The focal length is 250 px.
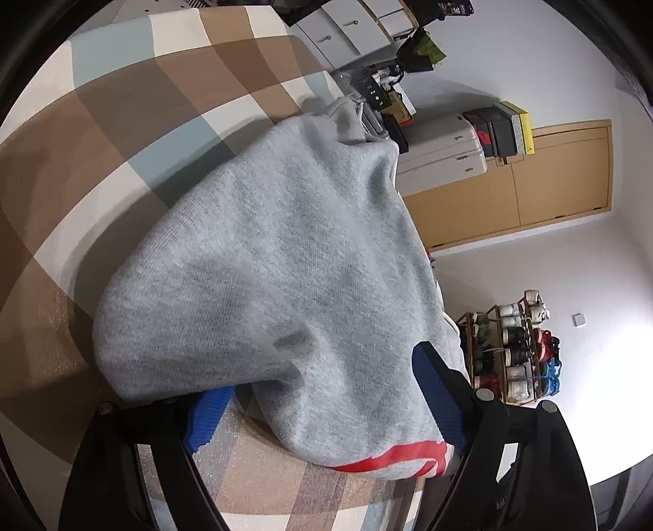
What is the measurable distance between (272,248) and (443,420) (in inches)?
4.41

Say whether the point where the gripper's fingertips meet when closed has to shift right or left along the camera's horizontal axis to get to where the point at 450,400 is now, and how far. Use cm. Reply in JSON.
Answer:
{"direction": "right", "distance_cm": 4.3}

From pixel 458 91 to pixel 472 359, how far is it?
1656 mm

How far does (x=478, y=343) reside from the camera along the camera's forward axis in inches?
49.47

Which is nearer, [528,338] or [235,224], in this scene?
[235,224]

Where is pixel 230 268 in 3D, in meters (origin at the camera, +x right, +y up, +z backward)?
(-0.041, 0.006, -0.102)

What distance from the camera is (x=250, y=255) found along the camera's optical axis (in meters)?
0.115

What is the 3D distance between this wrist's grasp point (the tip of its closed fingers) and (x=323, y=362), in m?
0.010

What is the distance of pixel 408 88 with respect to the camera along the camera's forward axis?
1.188 m

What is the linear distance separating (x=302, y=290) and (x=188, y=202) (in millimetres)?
75

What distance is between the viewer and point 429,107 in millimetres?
1249

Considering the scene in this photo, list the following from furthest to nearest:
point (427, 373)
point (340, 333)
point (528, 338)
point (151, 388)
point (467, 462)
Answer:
point (528, 338) > point (340, 333) > point (427, 373) > point (151, 388) > point (467, 462)

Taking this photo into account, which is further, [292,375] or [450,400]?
[292,375]

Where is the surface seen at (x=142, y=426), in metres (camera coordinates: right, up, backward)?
(-0.057, -0.045, -0.052)

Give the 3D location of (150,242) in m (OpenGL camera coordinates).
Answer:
(-0.062, 0.014, -0.071)

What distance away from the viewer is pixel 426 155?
1130mm

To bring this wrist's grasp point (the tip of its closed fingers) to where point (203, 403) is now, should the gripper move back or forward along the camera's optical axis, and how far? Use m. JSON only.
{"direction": "back", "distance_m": 0.058}

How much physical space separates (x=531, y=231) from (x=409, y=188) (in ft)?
4.412

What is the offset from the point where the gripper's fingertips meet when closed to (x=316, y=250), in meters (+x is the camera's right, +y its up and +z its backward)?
(-0.006, 0.053, -0.018)

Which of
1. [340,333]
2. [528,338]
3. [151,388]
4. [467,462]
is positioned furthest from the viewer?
[528,338]

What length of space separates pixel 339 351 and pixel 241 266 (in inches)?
2.98

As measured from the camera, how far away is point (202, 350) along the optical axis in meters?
0.081

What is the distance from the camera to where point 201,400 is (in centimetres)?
7.3

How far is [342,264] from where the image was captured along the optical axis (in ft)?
0.517

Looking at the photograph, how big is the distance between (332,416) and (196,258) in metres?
0.109

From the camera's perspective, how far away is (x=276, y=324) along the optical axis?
0.380 ft

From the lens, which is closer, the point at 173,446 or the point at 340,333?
the point at 173,446
